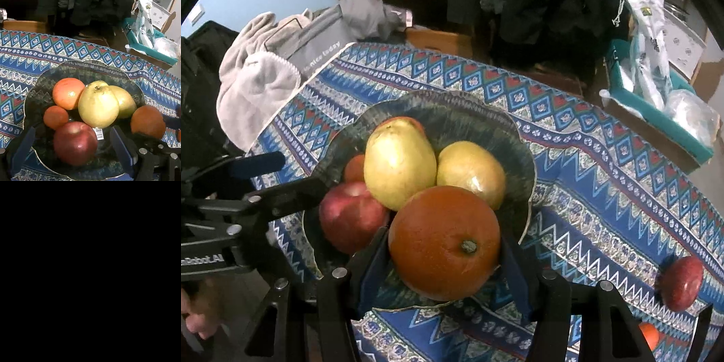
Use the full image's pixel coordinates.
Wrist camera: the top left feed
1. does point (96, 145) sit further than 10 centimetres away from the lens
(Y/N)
Y
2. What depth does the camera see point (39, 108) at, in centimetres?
19.9 centimetres
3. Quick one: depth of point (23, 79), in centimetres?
25.3 centimetres
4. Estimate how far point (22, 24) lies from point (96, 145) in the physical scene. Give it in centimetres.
81.2 centimetres
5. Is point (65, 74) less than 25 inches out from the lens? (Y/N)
Y
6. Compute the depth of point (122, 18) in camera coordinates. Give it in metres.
0.546 metres
